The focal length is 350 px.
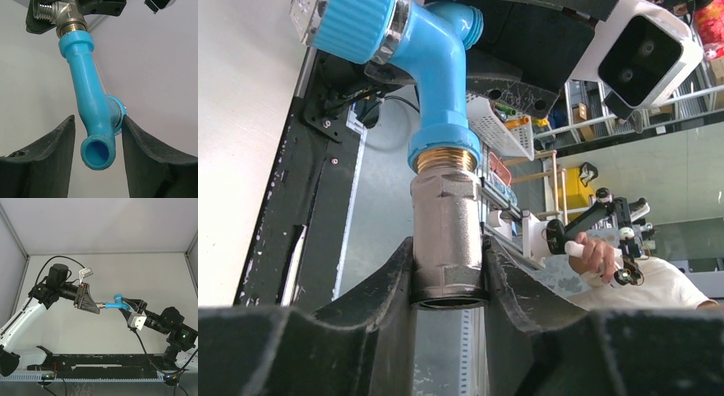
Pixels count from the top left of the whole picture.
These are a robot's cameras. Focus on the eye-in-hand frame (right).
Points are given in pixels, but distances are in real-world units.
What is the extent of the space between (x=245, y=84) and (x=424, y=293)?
0.42 m

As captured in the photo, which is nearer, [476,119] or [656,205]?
[476,119]

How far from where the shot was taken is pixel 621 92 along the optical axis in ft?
0.72

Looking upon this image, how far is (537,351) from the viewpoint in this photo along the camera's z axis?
4.9 cm

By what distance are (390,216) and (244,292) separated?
26.1 centimetres

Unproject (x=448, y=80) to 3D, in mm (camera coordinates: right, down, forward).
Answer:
(-5, -46, 140)

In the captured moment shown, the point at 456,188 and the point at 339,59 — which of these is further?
the point at 339,59

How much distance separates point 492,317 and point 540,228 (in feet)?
3.48

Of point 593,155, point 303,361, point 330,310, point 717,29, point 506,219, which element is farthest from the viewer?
point 593,155

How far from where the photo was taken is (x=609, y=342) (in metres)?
0.03

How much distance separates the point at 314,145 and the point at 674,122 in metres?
4.27

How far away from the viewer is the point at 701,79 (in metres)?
3.59

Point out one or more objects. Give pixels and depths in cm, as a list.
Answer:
- fitting (446, 231): 11.8 cm
- tap (438, 91): 13.8 cm

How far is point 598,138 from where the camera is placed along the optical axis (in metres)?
4.35

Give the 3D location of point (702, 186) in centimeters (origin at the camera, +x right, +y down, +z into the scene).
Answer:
(288.1, -14.3, 423.0)

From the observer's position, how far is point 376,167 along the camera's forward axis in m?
0.59

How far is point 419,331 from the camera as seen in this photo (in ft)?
2.01

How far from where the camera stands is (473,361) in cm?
75.0
